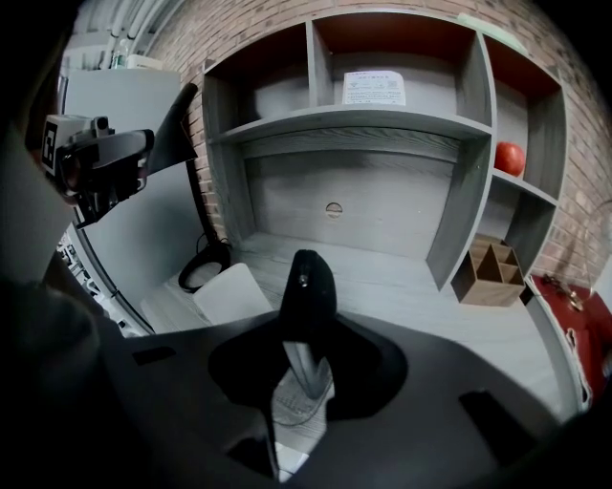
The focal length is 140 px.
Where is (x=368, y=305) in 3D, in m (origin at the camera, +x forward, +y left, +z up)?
(0.266, -0.120, -0.128)

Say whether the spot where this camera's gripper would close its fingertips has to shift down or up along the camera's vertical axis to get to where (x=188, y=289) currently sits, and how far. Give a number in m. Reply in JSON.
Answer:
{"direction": "down", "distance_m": 0.068}

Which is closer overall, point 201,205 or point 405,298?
point 405,298

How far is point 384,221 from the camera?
37.4 cm

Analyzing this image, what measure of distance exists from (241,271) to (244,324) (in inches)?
2.67

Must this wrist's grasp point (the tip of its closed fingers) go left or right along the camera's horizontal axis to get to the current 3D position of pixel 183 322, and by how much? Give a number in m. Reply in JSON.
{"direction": "left", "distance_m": 0.257}

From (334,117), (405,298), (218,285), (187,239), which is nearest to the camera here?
(218,285)

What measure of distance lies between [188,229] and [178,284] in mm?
393

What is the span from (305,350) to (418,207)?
1.329 ft

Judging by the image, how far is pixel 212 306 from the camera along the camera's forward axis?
10.8 cm

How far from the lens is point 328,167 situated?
364 millimetres

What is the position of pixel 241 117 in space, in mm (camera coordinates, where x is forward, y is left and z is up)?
(363, 222, 408)

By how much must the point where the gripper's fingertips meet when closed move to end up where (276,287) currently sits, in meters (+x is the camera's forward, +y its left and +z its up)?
(0.212, 0.067, -0.051)

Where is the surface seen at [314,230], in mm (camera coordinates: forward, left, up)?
(478, -17, 37)

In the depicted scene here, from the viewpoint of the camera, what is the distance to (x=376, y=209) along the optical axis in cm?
37.0

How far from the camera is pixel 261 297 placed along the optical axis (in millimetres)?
148

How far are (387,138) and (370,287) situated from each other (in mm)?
340

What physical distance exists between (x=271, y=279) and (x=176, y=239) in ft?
1.868

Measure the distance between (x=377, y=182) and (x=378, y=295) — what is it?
274mm

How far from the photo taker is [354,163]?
0.334 meters

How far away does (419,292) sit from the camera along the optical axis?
10.77 inches

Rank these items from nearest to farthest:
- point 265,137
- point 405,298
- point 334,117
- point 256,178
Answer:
1. point 334,117
2. point 405,298
3. point 265,137
4. point 256,178

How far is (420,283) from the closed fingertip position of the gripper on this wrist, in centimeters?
34.2

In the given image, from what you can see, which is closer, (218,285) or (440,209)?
(218,285)

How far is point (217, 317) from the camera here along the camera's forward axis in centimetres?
10.9

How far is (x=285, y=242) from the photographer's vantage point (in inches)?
19.55
